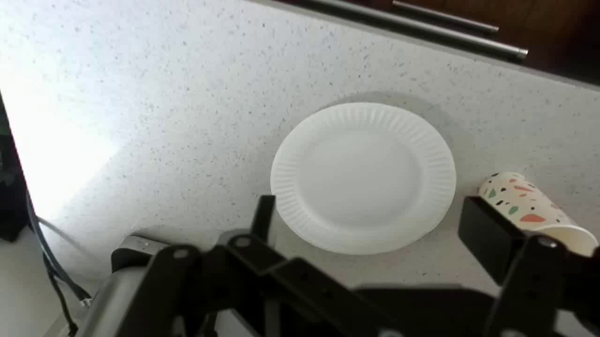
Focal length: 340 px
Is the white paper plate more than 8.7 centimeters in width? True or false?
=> true
